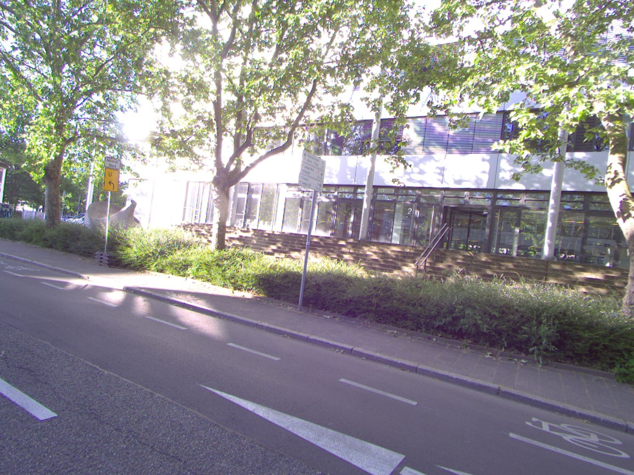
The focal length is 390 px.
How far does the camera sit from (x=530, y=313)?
7183 mm

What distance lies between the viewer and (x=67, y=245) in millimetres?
14788

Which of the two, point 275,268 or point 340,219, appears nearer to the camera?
point 275,268

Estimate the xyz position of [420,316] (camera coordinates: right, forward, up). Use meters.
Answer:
(2.14, 8.17, -1.58)

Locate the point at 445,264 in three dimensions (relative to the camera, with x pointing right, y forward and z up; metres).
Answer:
(4.93, 15.14, -1.01)

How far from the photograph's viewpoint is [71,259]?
1379cm

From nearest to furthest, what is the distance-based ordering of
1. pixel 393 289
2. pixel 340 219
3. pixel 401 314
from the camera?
pixel 401 314
pixel 393 289
pixel 340 219

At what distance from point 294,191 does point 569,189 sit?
49.2 ft

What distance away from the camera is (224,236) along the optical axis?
11.8m

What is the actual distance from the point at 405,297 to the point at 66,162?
17.5 metres

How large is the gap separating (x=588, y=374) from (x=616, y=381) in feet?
1.18

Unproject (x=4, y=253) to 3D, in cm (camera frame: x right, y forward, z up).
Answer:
(-1116, 1352, -53)

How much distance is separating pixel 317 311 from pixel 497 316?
12.4 ft

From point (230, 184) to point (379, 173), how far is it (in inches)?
491

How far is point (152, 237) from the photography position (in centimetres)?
1320

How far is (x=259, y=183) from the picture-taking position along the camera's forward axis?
2671 cm

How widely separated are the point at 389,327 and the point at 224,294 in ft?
14.7

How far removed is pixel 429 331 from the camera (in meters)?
8.00

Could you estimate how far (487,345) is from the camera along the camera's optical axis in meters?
7.38

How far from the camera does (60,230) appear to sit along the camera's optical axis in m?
15.0

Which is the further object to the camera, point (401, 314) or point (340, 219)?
point (340, 219)

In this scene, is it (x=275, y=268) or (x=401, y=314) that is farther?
(x=275, y=268)

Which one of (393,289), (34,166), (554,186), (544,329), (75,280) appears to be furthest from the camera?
(34,166)
